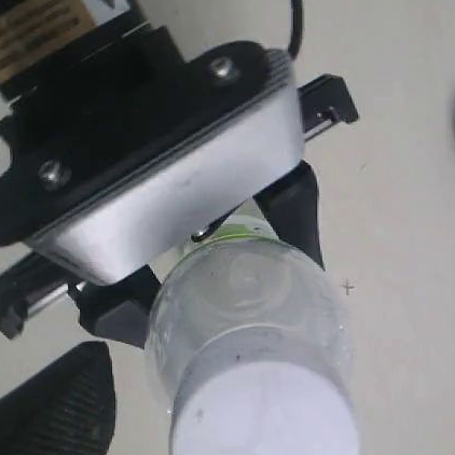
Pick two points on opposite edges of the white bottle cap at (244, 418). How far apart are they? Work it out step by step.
Actual size ≈ 3.8 cm
Edges: (173, 418), (354, 418)
Size in pixels = 354 - 173 = 181 px
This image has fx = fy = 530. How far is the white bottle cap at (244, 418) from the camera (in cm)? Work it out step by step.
Depth = focal length × actual size / size in pixels = 530 × 3.8 / 181 = 11.1 cm
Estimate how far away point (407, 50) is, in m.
0.36
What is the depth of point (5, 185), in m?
0.13
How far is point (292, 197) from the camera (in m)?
0.20
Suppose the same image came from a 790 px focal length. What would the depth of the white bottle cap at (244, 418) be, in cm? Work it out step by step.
Depth = focal length × actual size / size in pixels = 790 × 3.8 / 181 = 16.6 cm
